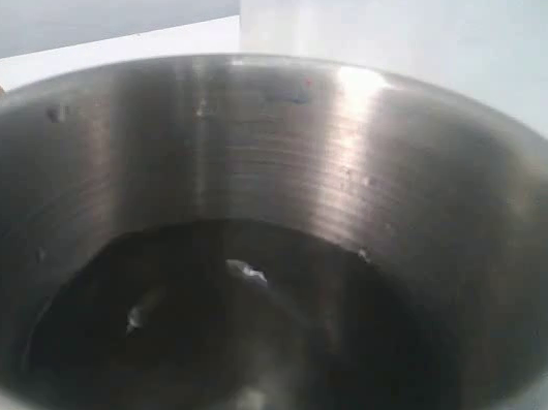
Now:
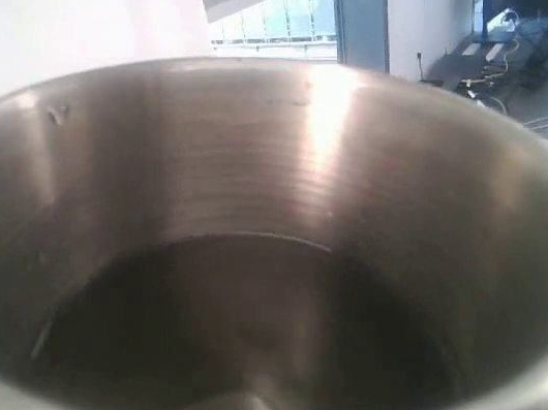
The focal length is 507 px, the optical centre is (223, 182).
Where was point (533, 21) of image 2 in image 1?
out of view
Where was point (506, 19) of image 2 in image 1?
out of view
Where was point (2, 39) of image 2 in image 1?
out of view
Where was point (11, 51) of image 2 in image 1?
out of view
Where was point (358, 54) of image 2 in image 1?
out of view
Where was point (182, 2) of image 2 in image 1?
out of view
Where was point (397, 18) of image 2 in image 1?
out of view
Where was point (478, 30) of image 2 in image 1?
out of view
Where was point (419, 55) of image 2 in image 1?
out of view
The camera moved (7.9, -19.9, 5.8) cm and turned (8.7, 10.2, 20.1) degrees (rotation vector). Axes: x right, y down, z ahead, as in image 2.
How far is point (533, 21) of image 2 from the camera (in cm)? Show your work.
Same point in image 1: out of view, so can't triangulate
Depth ≈ 297.6 cm
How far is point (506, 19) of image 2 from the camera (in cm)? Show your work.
Same point in image 1: out of view, so can't triangulate
Depth ≈ 300.4 cm
